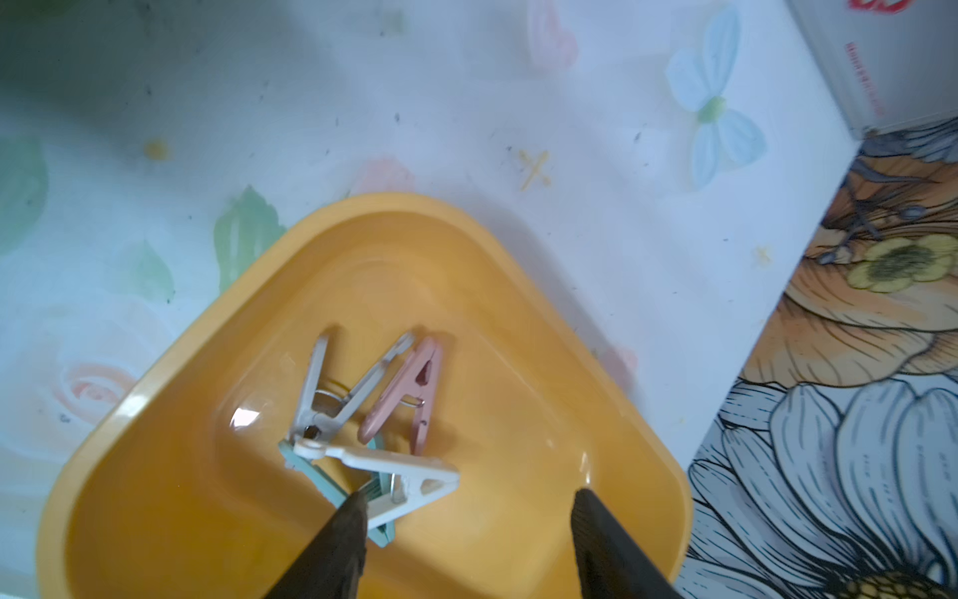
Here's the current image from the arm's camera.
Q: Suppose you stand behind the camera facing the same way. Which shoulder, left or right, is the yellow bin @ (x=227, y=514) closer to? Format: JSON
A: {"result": "left"}
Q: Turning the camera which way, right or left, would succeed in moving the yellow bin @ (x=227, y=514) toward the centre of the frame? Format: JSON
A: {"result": "left"}
